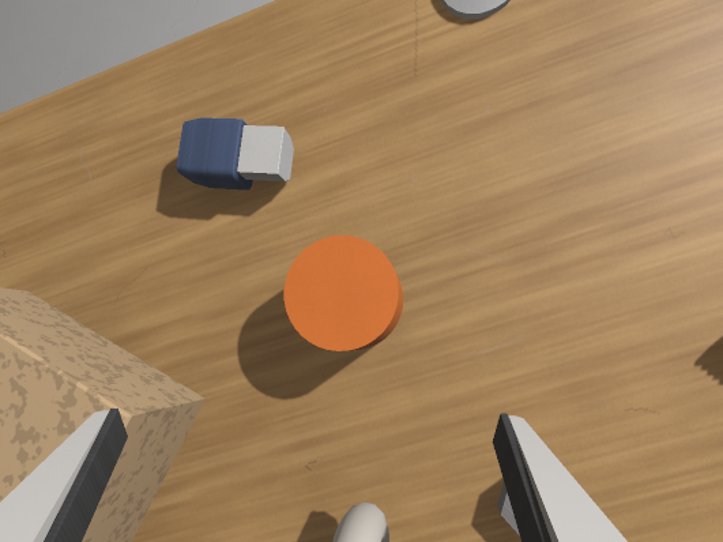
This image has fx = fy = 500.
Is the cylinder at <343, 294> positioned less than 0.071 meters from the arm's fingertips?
yes
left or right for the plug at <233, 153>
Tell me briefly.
Left, as far as I can tell.
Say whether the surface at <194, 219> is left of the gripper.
yes
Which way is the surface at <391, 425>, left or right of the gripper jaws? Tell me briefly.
For the surface at <391, 425>, it's right.
